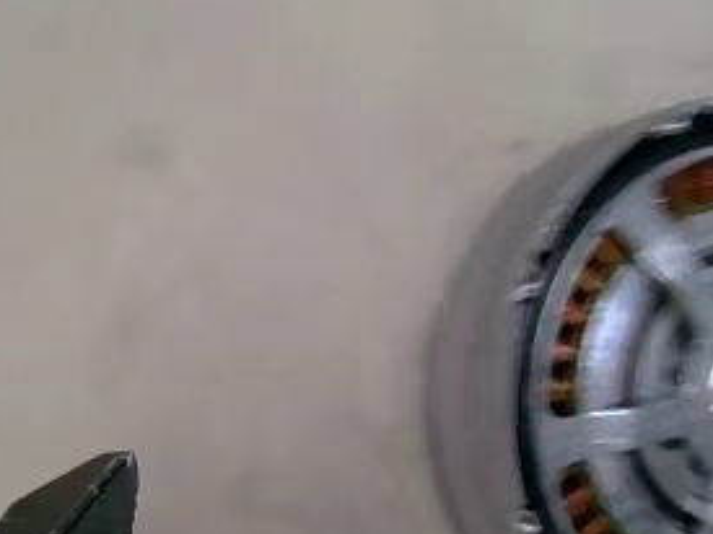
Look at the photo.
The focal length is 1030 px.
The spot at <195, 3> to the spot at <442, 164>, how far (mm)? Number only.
43
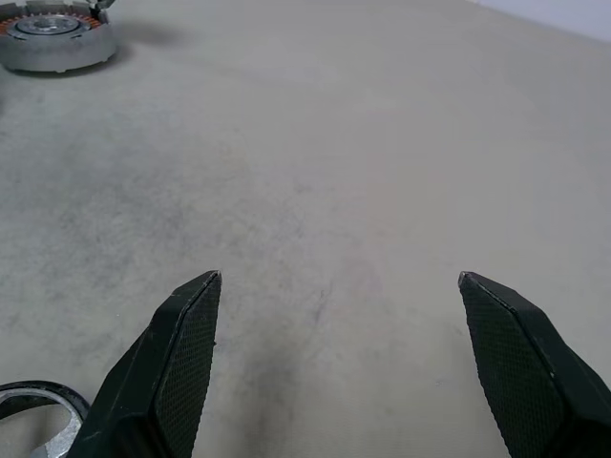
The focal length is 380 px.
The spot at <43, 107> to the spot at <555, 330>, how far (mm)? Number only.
292
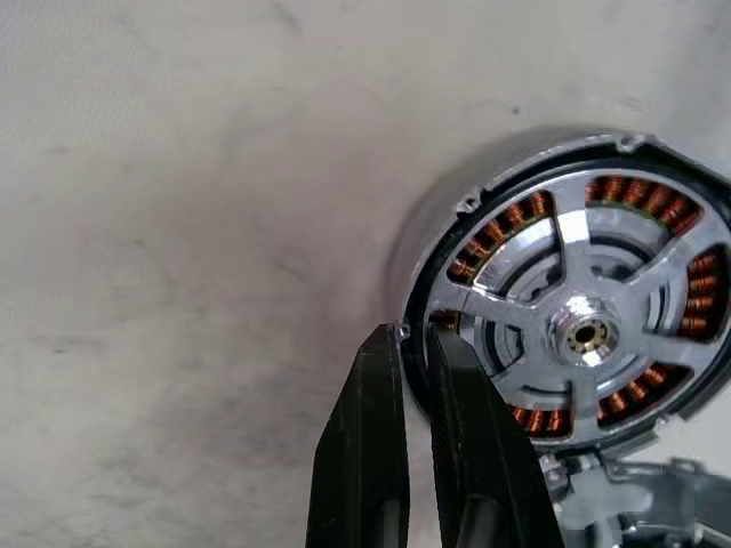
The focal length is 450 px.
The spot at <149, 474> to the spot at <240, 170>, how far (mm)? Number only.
81
